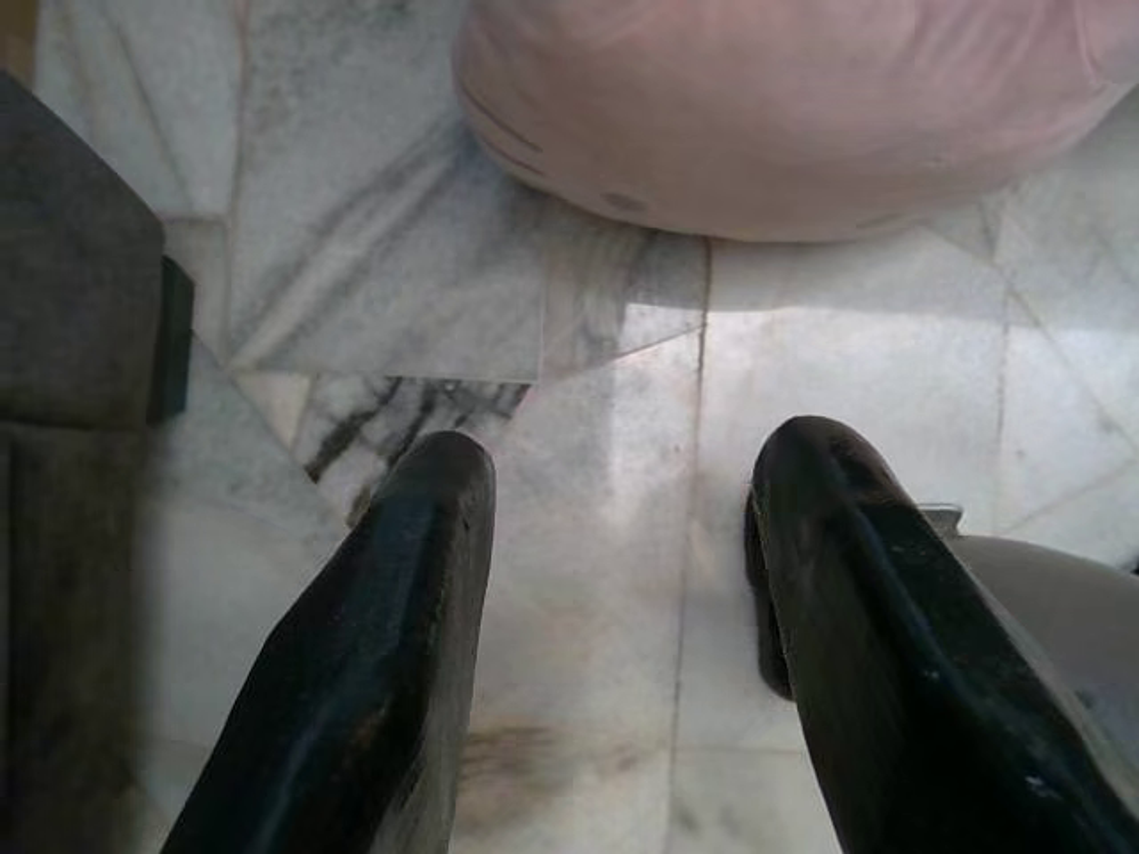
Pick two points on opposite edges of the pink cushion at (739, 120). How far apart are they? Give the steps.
Actual span ≈ 39.0 cm
Endpoints: (470, 120), (1098, 120)
Span in the image = 1098 - 470 = 628 px
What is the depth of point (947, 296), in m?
0.636
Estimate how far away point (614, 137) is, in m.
0.426
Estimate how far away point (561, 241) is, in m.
0.641
